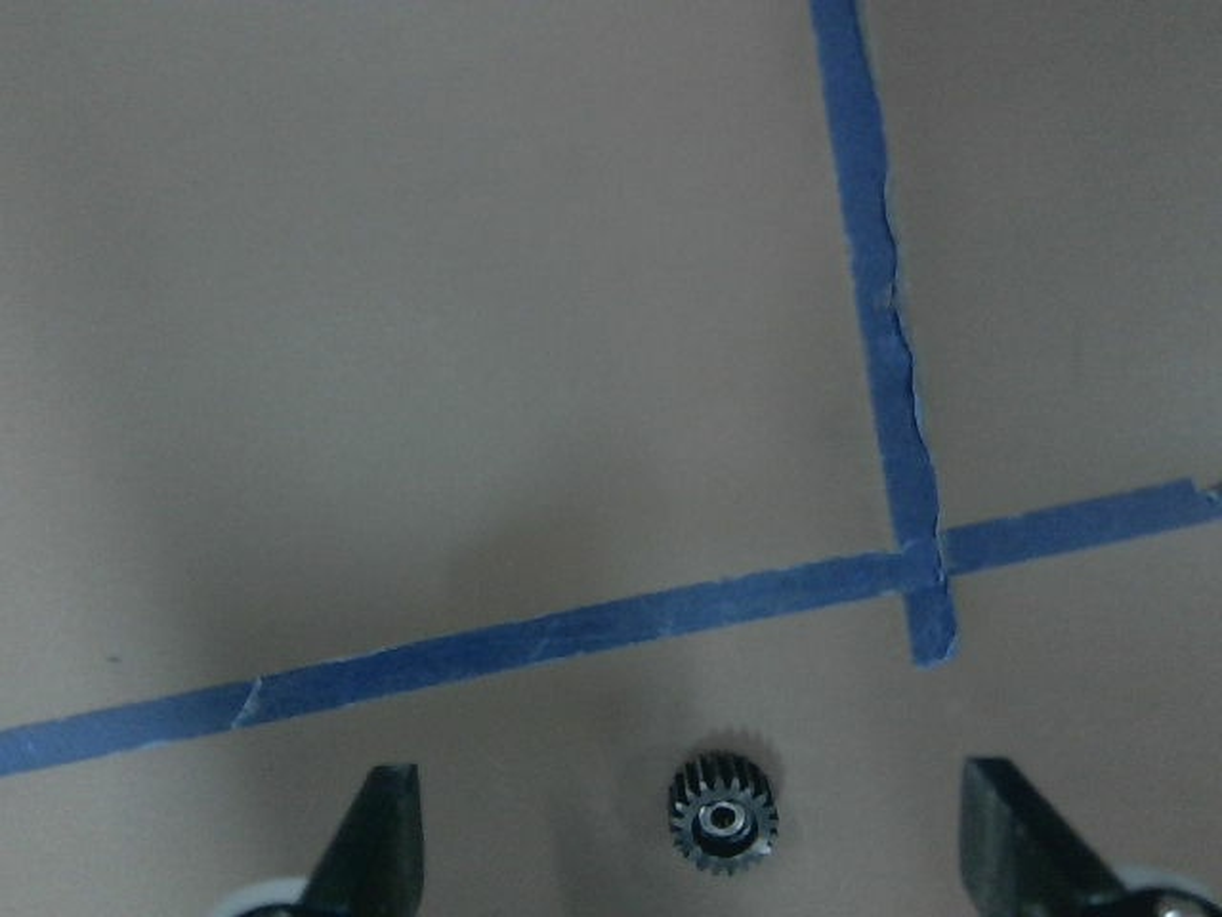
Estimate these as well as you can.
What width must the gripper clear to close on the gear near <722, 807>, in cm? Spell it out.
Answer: Two centimetres.
